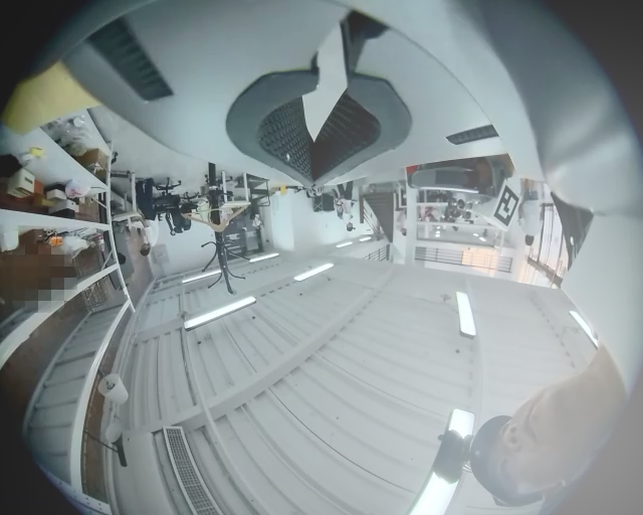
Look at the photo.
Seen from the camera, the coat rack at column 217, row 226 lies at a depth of 0.88 m.
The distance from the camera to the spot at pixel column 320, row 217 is 5.68 m.
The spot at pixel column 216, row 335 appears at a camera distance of 2.05 m.
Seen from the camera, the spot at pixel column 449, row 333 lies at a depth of 1.69 m.
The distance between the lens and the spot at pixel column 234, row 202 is 2.85 m.
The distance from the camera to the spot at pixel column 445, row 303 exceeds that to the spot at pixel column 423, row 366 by 1.06 m.
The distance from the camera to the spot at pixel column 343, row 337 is 2.02 m.
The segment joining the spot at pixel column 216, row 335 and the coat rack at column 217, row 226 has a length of 2.09 m.
